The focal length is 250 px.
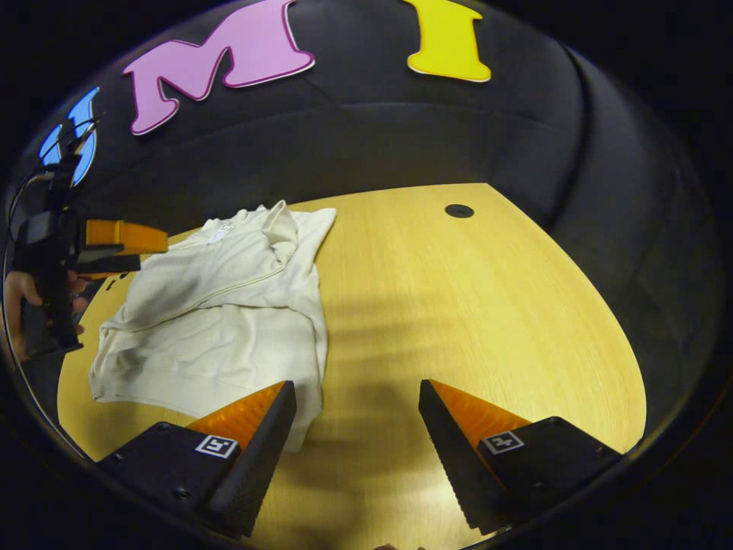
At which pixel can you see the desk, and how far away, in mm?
[469,305], 267 mm

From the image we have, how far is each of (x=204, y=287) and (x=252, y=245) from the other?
11.8 centimetres

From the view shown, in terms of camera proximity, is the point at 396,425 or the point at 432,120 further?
the point at 432,120

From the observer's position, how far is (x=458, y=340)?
0.24 m

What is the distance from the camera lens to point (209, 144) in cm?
32.7

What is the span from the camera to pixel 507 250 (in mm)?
331

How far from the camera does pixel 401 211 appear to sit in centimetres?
44.2

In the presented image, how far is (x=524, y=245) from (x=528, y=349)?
20.6cm

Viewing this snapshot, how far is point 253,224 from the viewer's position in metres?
0.45

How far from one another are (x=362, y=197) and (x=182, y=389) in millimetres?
499

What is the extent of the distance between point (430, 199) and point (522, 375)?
396mm

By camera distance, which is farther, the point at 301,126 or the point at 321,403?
the point at 301,126

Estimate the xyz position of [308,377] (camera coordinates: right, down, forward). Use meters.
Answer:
(-0.054, 0.112, 0.211)

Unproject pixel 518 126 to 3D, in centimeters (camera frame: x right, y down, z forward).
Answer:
(34.5, -37.2, 36.3)

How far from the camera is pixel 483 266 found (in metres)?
0.31

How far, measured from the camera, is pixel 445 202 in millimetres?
454

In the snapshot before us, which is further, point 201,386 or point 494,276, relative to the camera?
point 494,276

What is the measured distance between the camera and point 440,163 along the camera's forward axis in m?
0.46
